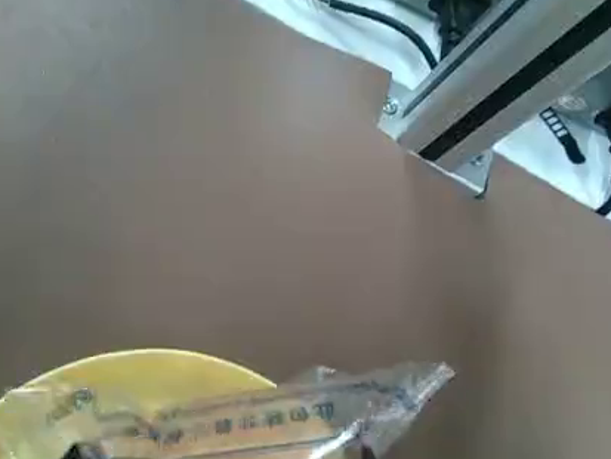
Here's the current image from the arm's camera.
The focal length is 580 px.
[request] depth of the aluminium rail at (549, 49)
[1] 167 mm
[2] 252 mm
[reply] 2
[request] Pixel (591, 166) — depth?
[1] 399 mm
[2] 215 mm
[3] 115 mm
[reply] 1
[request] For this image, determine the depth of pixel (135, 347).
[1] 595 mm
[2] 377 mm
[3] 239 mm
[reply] 3
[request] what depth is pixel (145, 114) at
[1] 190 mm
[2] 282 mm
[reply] 2
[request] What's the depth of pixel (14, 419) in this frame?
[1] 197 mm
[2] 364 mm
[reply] 1
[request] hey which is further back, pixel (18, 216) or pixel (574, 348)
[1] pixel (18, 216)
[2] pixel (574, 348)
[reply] 2
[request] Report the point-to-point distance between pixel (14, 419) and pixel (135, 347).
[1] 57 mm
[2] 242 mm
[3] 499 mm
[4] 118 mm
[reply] 1
